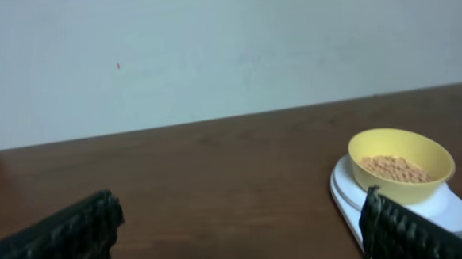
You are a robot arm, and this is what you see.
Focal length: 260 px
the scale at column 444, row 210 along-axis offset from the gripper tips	16.4 cm.
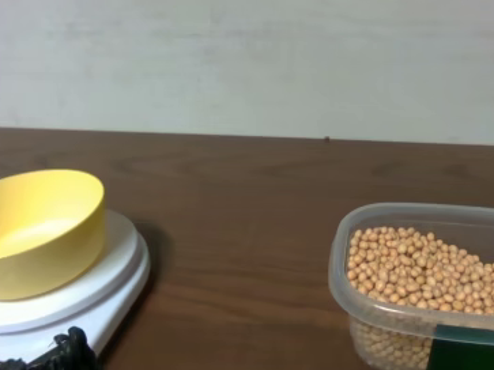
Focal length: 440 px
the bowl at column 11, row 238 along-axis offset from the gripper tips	23.3 cm.
